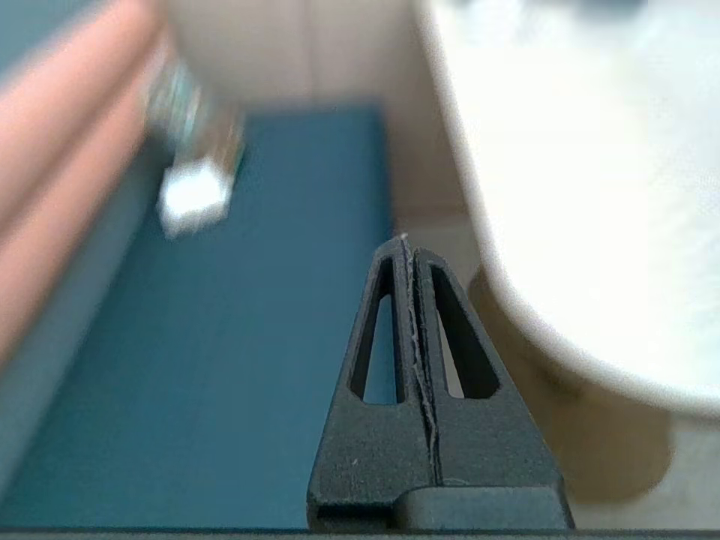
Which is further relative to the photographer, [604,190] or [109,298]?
[109,298]

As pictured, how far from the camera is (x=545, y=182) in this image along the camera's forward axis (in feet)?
1.770

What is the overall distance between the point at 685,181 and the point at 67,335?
855 millimetres

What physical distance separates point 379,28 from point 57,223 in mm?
958

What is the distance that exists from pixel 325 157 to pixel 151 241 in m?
0.434

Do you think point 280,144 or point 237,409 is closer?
point 237,409

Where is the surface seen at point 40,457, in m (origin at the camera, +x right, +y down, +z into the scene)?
(-0.426, 0.250, 0.646)

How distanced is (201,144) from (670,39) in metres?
0.886

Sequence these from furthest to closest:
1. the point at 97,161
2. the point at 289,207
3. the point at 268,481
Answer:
the point at 289,207
the point at 97,161
the point at 268,481

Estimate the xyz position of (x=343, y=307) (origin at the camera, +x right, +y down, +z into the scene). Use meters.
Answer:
(-0.026, 0.061, 0.803)

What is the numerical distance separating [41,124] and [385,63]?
0.918m

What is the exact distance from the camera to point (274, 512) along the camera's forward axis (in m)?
0.573

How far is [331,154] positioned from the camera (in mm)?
1168

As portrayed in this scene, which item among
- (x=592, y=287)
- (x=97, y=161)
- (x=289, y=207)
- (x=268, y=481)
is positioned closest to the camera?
(x=592, y=287)

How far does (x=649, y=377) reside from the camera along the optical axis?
351mm

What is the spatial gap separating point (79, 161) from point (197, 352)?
0.350 meters

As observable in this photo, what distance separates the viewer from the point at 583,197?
514 mm

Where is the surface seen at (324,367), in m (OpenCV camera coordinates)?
(-0.052, 0.143, 0.720)

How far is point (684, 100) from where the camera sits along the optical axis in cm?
65.6

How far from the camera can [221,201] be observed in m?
1.013

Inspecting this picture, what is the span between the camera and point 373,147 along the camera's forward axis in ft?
3.880

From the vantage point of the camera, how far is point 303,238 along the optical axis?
0.944 m

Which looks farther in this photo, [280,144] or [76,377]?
[280,144]
